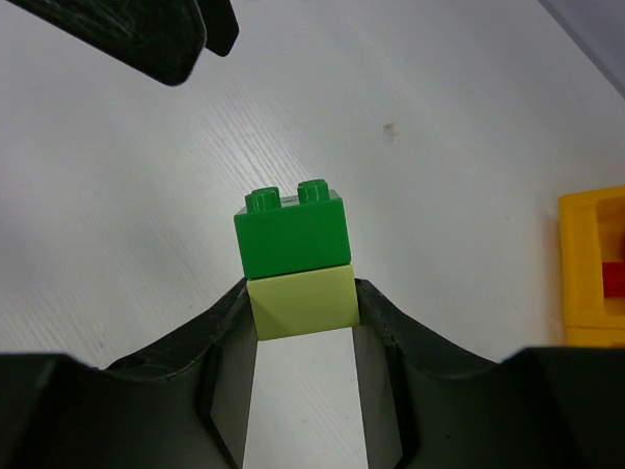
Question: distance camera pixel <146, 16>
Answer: Approx. 7.0 centimeters

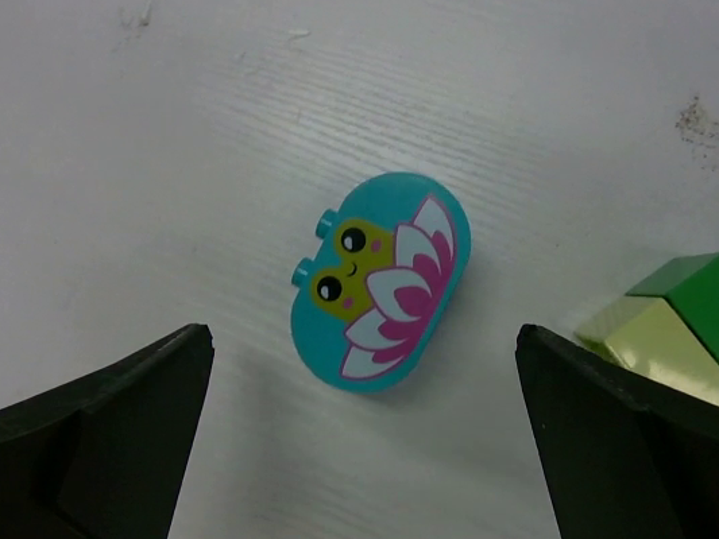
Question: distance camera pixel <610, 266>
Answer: Approx. 16.5 centimeters

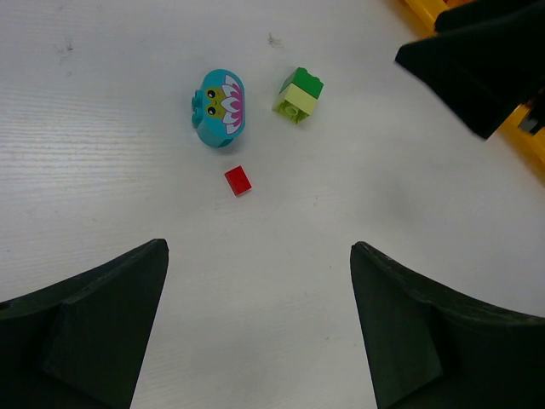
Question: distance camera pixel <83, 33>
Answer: Approx. 27.9 centimeters

